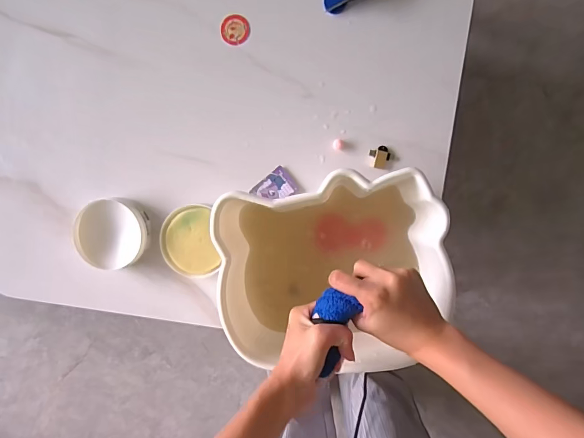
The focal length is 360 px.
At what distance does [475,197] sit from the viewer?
90.8 centimetres

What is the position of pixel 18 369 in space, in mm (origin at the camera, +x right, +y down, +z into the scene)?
(-810, 445, 1045)

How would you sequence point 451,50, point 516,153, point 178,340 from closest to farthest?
point 451,50 → point 516,153 → point 178,340

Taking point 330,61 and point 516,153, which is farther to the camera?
point 516,153

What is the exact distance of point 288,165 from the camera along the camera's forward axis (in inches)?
20.31

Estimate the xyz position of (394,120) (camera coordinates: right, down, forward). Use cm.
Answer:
(13.9, -13.4, 50.3)

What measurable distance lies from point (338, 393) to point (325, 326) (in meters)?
0.625

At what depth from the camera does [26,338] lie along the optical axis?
40.43 inches

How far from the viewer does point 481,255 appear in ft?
3.021

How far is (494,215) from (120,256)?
840mm

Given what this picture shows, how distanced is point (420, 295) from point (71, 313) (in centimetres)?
103.2

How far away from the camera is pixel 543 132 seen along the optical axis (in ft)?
2.831

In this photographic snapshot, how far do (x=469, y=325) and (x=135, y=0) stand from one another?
990 mm

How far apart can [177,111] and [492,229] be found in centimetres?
78.4

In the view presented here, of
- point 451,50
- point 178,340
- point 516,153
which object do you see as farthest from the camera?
point 178,340

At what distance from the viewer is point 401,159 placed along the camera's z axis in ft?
1.650

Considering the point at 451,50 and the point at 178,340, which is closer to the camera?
the point at 451,50

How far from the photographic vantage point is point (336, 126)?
1.658 ft

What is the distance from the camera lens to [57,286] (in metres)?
0.557

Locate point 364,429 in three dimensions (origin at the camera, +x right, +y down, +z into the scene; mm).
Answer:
(106, 312, 536)

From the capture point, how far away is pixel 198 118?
53.4 centimetres

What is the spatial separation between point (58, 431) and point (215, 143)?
1.077 metres

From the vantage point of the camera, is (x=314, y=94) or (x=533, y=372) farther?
(x=533, y=372)
